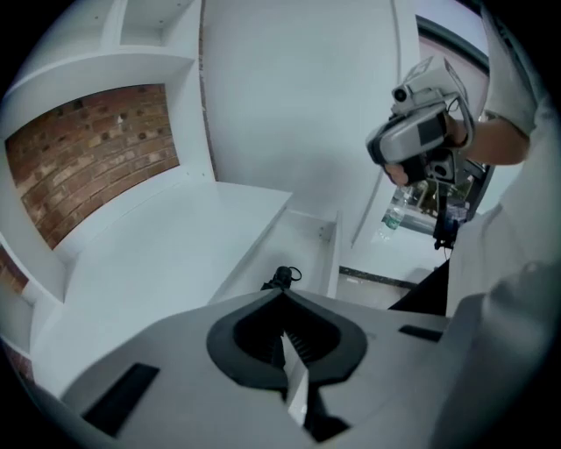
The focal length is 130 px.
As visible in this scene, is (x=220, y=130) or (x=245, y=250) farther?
(x=220, y=130)

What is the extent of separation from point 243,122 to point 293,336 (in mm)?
913

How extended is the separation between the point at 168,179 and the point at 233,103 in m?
0.565

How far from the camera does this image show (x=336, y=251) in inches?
9.61

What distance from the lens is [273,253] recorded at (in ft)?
1.218

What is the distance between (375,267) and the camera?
0.706 m

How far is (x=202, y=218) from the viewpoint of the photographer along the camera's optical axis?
33.4 centimetres

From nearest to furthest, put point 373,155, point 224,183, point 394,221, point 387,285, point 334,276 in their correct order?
1. point 373,155
2. point 334,276
3. point 224,183
4. point 394,221
5. point 387,285

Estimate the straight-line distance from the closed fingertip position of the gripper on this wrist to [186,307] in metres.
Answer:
0.182

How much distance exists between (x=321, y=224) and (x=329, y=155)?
411 millimetres

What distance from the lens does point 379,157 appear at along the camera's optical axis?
9.3 cm

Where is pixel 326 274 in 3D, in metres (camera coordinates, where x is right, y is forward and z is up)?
(0.091, 0.247, -0.102)

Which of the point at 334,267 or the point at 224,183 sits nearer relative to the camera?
the point at 334,267

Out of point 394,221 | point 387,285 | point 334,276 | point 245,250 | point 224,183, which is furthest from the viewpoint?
point 387,285

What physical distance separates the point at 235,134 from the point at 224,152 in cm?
15.7

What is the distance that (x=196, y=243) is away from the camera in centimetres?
26.7

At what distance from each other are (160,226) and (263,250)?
310 mm

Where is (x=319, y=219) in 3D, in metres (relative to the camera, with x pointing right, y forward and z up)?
(0.114, 0.383, 0.012)

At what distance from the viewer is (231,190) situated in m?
0.453

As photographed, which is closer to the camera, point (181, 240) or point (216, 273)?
point (216, 273)

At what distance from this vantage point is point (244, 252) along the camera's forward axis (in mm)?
250

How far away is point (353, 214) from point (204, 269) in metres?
0.747

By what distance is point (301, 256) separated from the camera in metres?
0.359

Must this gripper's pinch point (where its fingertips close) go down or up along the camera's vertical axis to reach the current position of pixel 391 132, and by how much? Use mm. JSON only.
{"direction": "up", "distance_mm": 129}

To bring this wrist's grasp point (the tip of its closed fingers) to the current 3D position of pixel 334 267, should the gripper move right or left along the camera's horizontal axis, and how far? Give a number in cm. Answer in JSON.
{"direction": "right", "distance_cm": 8.5}

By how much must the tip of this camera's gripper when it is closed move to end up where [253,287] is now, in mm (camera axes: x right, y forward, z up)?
(-71, 180, -96)

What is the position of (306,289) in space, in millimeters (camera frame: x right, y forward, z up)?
(58, 283, -152)
